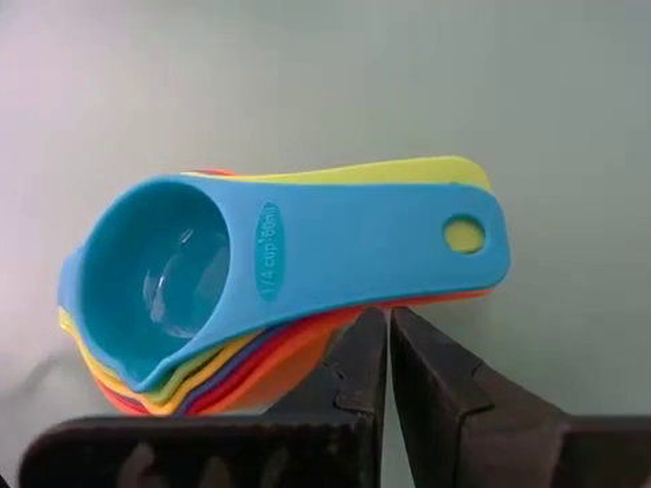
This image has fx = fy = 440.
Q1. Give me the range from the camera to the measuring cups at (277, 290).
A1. 12.3 cm

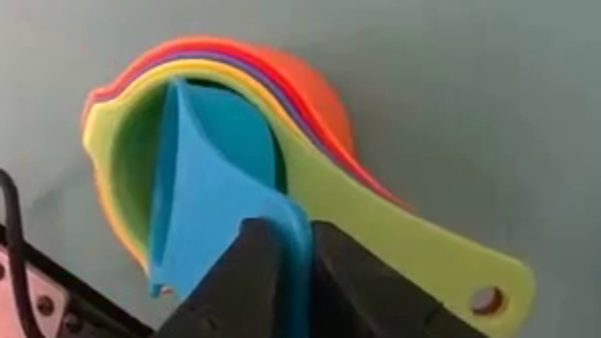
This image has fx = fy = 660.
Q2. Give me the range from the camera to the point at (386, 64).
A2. 23.7 cm

